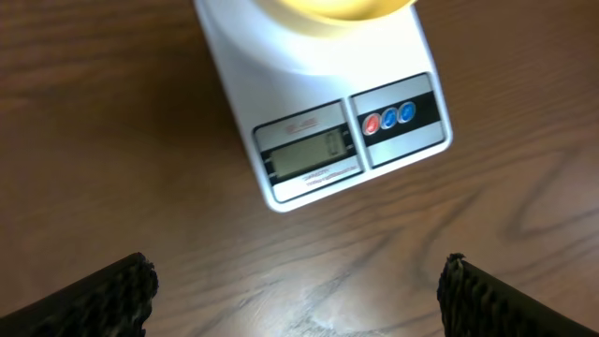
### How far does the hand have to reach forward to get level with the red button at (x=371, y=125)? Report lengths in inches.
Approx. 5.6in.

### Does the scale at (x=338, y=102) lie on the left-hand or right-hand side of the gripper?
My answer: right.

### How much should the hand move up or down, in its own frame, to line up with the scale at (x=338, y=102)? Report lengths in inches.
You'd move 0.8in up.

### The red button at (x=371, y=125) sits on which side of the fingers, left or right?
From what I can see, right.

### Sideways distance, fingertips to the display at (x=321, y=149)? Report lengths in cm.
1.4cm right, roughly.

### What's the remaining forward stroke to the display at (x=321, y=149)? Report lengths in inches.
Still 5.0in.

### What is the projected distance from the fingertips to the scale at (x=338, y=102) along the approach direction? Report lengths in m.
0.142m more.

